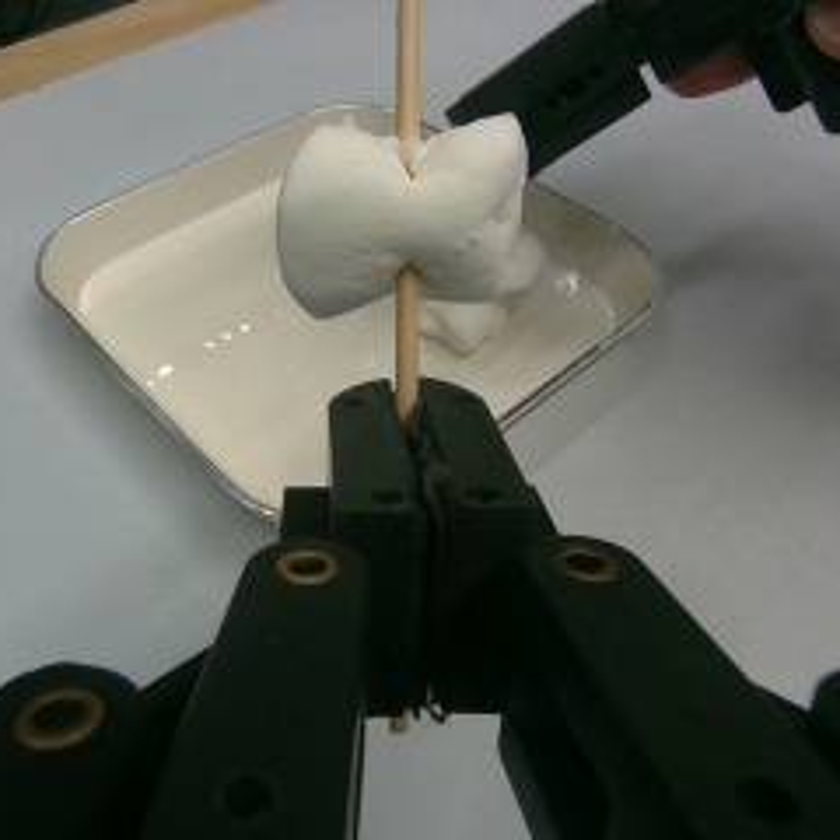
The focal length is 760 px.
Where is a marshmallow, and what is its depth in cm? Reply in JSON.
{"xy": [372, 218], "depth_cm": 10.8}
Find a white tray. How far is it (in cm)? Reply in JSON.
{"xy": [155, 271], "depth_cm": 25.7}
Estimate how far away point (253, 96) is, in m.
0.334
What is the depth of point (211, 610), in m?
0.180
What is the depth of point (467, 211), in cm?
10.5
